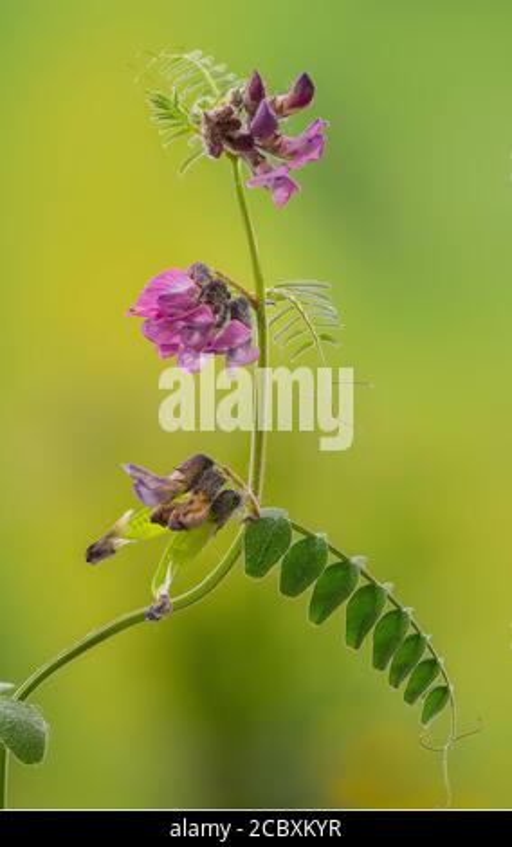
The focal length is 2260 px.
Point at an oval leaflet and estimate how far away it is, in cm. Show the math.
Pixel: (265, 541)
Endpoints: (251, 575), (280, 509)
Apparent size = √((280 − 251)² + (575 − 509)²) = 72 px
True size ≈ 1.7 cm
Distance from the camera = focal length × true size ÷ apparent size = 2260 × 1.7 ÷ 72 = 53.4 cm
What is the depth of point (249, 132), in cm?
52.7
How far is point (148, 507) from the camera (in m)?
0.532
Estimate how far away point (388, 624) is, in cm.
53.8
